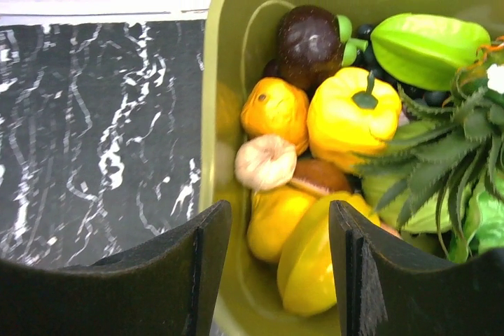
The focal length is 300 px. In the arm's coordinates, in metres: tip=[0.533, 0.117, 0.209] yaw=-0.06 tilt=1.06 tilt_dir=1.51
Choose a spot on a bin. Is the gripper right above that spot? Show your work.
Bin: pixel (242, 20)
Spot straight below the gripper: (283, 214)
Offset right in the picture: about -0.028 m
Offset up in the picture: about 0.139 m
Picture right, in the arm's axes = (cos(yaw), sin(yaw)) = (cos(-0.06), sin(-0.06)) = (0.998, -0.060)
Picture up, in the arm's axes = (-sin(yaw), cos(yaw)) = (0.060, 0.998)
Move = offset right * picture right + offset up * picture up = -0.028 * (0.998, -0.060) + 0.139 * (0.060, 0.998) = (-0.020, 0.140) m
Goal = tip + move = (0.533, 0.117) + (-0.020, 0.140) = (0.513, 0.257) m
Distance to move = sqrt((-0.020)^2 + 0.140^2) = 0.141 m
Lined up (within 0.02 m)? 0.141 >= 0.02, so no
